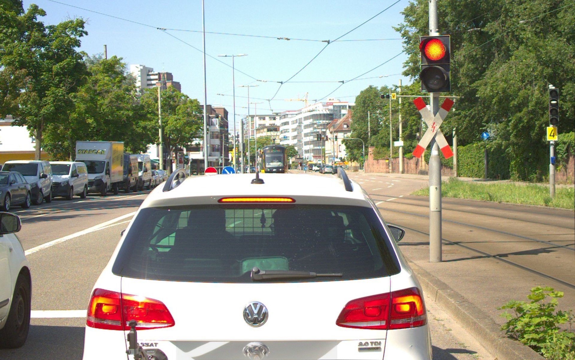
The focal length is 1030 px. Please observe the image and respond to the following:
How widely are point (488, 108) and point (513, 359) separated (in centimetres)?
5308

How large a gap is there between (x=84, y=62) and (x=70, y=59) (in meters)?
0.82

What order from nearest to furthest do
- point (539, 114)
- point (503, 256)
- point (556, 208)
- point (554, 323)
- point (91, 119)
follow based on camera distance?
point (554, 323) < point (503, 256) < point (556, 208) < point (539, 114) < point (91, 119)

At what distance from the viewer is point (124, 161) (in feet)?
198

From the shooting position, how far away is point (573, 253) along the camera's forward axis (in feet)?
49.2

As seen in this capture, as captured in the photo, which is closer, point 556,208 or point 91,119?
point 556,208

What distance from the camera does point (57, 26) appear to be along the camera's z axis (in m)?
56.5

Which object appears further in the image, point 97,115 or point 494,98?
point 97,115

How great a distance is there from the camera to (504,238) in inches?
705

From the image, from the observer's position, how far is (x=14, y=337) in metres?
8.14

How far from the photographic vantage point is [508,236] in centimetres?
1852

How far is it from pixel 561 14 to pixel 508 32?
6637 mm

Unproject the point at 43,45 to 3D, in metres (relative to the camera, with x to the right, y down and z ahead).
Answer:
(-13.17, -7.09, 55.91)

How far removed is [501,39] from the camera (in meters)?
57.4

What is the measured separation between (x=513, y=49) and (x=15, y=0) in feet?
96.8

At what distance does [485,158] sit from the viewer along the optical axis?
72459 millimetres

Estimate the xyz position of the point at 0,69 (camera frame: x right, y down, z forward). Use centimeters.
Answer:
(-1298, -482, 4669)

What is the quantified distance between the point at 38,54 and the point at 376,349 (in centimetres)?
5267

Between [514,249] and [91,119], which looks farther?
[91,119]

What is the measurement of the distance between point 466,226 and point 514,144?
3593 cm

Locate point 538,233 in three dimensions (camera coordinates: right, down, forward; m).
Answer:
(4.69, 1.05, 19.07)

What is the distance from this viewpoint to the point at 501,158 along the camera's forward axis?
6727 centimetres

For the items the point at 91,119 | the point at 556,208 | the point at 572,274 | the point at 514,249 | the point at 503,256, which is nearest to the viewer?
the point at 572,274
